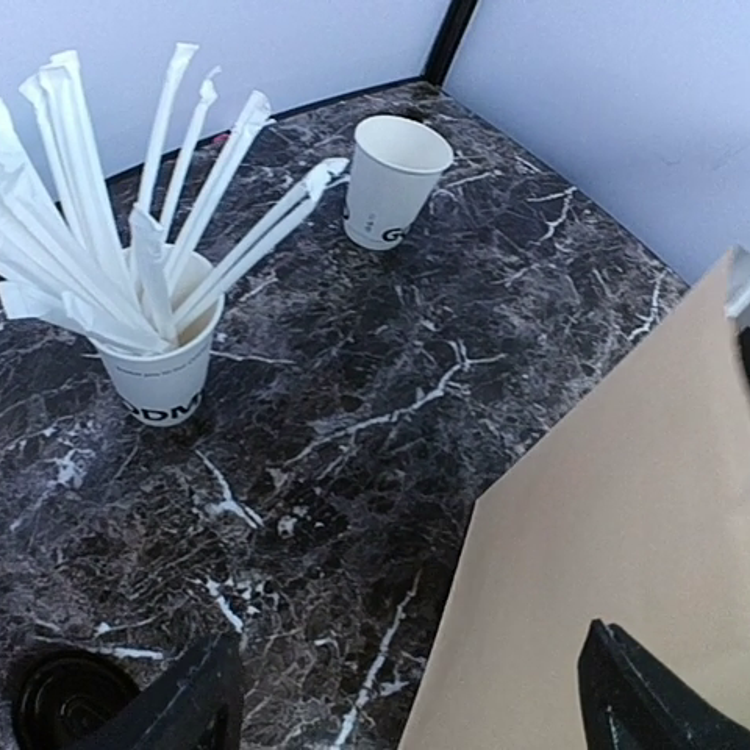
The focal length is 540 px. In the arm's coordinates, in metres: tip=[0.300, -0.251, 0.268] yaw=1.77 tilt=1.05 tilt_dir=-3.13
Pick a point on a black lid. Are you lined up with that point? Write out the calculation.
Black lid: at (75, 691)
Spot straight below the gripper: (286, 685)
Offset right in the image ≈ -0.132 m
Offset up in the image ≈ -0.024 m
Image right, in the arm's axes = (cos(yaw), sin(yaw)) = (cos(1.77), sin(1.77)) = (-0.198, 0.980)
Image up, in the arm's axes = (-sin(yaw), cos(yaw)) = (-0.980, -0.198)
Move = offset right × image right + offset up × image up = -0.132 × (-0.198, 0.980) + (-0.024) × (-0.980, -0.198) = (0.050, -0.125) m
New position = tip + move = (0.300, -0.251) + (0.050, -0.125) = (0.350, -0.376) m
Length of the move = √(0.050² + (-0.125)²) = 0.135 m
Lined up (within 0.02 m)? 0.135 ≥ 0.02, so no
